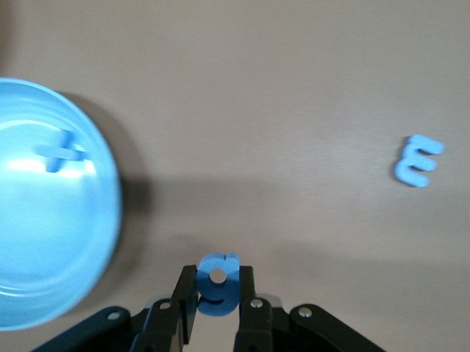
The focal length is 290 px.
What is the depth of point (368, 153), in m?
0.223
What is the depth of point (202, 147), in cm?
23.2
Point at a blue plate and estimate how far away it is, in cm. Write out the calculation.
Pixel: (61, 210)
Endpoints: (60, 95), (60, 314)
Apparent span = 314 - 95 = 219 px
True span ≈ 15.9 cm
Distance = focal length · true span / apparent span = 290 · 15.9 / 219 = 21.1 cm
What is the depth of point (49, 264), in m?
0.230
